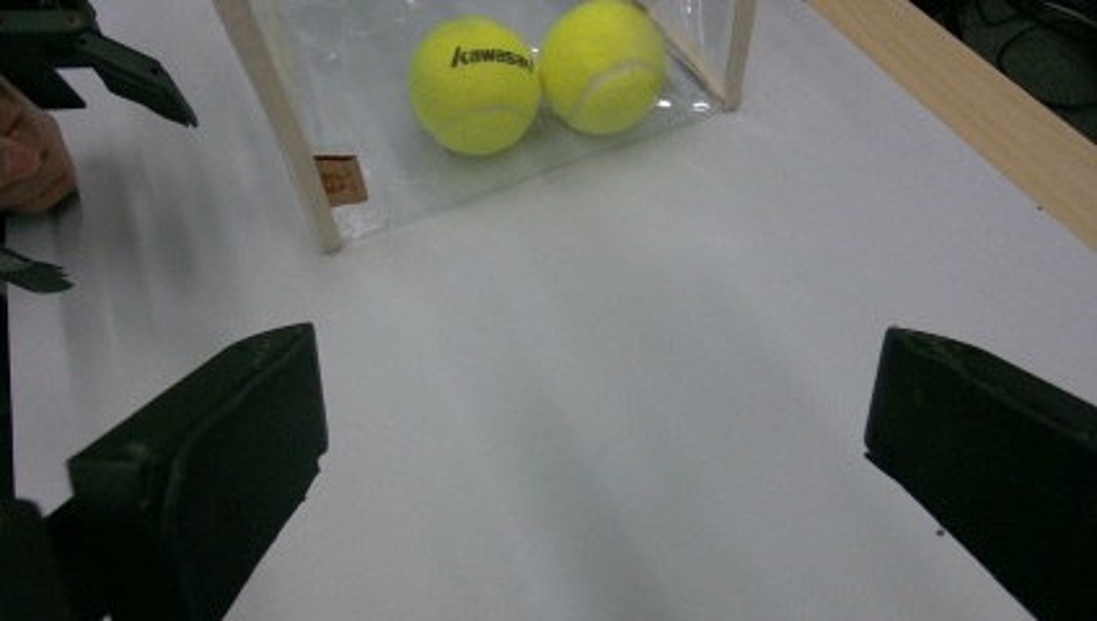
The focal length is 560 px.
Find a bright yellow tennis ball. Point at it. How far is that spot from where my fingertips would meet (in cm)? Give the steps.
Where the fingertips would meet: at (592, 342), depth ≈ 11.2 cm
Bright yellow tennis ball: at (474, 84), depth ≈ 26.4 cm
Ahead = object depth - fingertip depth = 26.4 - 11.2 = 15.2 cm
Right of the fingertips ≈ -4.3 cm
Down from the fingertips ≈ -11.3 cm
Total distance = sqrt(ahead^2 + right^2 + down^2) = sqrt(15.2^2 + (-4.3)^2 + (-11.3)^2) = 19.4 cm
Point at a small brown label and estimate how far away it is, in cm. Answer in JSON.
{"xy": [337, 166], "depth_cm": 24.2}
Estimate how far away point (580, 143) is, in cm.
31.8
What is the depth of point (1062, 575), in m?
0.06
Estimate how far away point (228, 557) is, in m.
0.06
